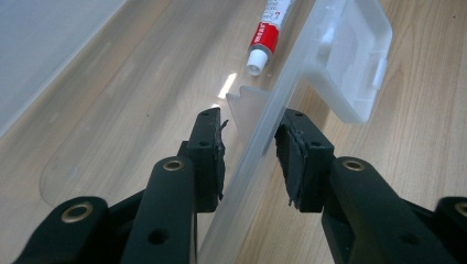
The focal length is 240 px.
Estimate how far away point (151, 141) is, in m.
0.20
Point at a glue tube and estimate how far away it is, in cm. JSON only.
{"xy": [261, 50], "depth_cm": 19.2}
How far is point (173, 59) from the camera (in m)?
0.23
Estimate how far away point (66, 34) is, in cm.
26.8
